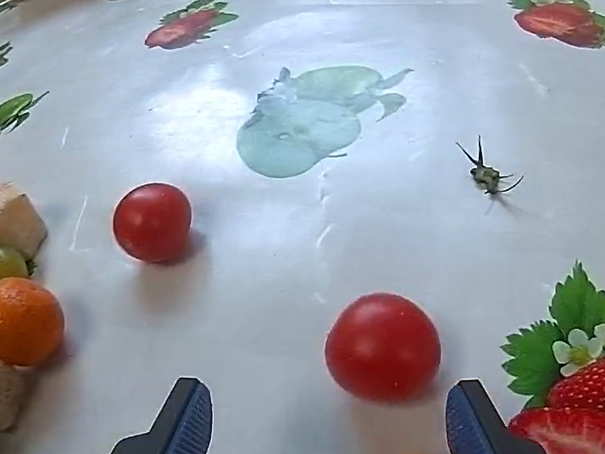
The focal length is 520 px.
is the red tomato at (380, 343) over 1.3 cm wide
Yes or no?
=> yes
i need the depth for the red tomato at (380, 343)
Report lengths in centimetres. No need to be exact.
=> It's 14 cm away.
